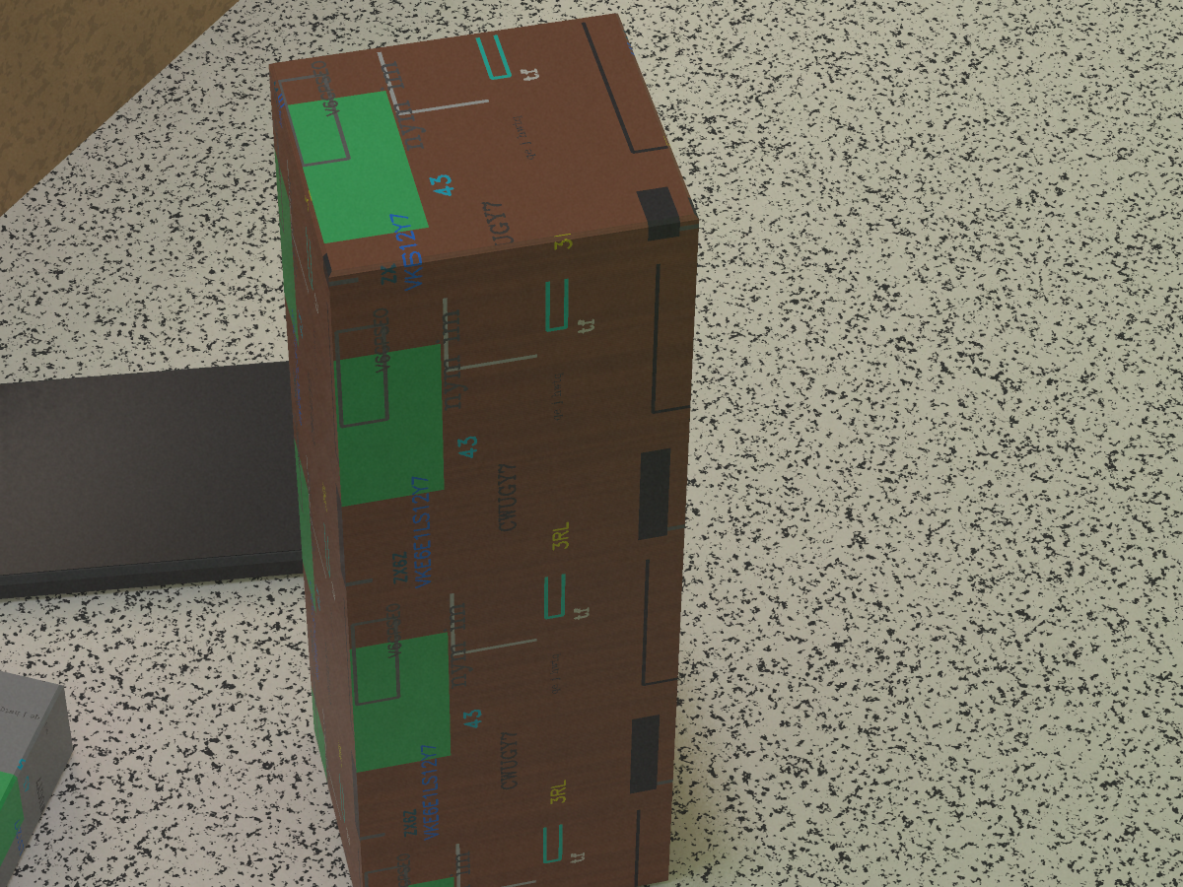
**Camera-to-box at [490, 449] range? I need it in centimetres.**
71 centimeters.

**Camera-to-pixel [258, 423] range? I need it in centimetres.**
92 centimeters.

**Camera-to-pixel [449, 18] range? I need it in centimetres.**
105 centimeters.

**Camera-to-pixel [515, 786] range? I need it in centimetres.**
79 centimeters.

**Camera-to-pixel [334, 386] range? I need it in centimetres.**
69 centimeters.

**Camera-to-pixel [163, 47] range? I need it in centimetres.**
102 centimeters.

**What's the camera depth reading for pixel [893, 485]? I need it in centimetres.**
92 centimeters.

